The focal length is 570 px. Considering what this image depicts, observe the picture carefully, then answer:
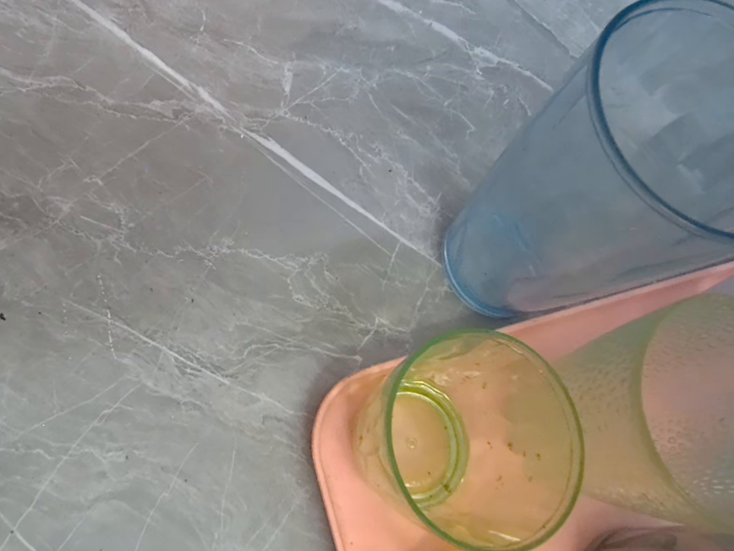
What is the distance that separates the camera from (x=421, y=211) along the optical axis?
326mm

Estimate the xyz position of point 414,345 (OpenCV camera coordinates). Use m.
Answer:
(0.021, 0.034, 0.303)

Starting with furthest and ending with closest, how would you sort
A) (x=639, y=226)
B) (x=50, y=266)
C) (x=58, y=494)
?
(x=50, y=266) → (x=58, y=494) → (x=639, y=226)

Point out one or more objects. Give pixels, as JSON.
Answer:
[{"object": "tall blue-grey glass", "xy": [645, 156]}]

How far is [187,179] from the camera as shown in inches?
11.44

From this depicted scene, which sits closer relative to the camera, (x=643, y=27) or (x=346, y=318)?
(x=643, y=27)

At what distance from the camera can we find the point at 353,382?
0.275 m

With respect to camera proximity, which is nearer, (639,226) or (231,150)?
(639,226)

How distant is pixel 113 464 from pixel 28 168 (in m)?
0.147

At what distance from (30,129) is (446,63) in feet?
0.795

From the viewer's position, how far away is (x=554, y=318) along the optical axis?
32.2cm

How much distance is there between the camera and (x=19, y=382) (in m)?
0.238

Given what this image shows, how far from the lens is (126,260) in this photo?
26.9cm

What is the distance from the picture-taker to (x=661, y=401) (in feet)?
0.699

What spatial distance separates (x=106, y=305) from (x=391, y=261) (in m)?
0.149

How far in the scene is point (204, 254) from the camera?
0.282 meters

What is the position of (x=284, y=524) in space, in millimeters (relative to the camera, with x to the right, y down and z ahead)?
(-40, 108, 258)

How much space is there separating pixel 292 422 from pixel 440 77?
211 millimetres
